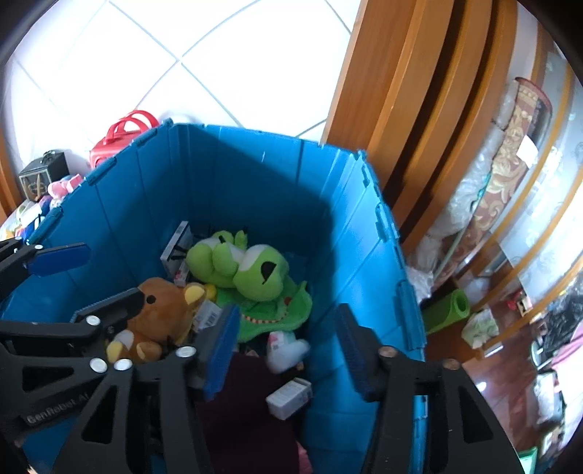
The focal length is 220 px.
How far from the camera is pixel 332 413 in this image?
8.01 inches

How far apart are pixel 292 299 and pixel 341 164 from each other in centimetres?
28.6

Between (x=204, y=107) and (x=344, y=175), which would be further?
(x=204, y=107)

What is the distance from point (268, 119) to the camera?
57.4 cm

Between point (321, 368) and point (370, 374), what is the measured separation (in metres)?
0.244

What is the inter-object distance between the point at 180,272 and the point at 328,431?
1.334ft

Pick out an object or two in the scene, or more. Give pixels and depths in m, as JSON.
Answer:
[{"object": "small white box", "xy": [290, 397], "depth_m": 0.248}]

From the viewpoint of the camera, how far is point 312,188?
0.450 metres

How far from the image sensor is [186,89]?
46.8 cm

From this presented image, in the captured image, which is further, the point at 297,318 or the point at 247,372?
the point at 297,318

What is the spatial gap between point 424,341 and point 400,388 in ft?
0.378

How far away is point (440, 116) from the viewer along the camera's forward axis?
1.360ft

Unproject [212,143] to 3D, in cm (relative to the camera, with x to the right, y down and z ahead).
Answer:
(-15.0, -21.2, 40.1)

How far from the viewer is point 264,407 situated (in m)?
0.241

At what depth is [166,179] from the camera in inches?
15.41

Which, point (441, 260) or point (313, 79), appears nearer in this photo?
point (313, 79)

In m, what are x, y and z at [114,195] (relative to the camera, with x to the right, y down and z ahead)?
(-0.254, -0.078, 0.254)

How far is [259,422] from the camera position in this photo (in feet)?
0.734
